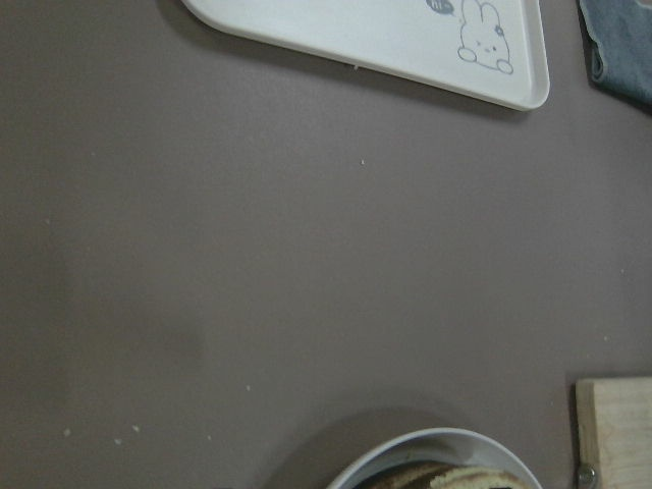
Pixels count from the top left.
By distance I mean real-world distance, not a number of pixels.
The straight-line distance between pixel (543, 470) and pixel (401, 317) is 0.15 m.
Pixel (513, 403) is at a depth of 0.33 m.
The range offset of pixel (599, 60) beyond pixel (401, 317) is 0.15 m.
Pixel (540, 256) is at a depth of 0.37 m.
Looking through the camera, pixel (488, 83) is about 0.38 m away.
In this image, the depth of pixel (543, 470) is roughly 0.33 m.
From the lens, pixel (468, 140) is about 0.36 m away.
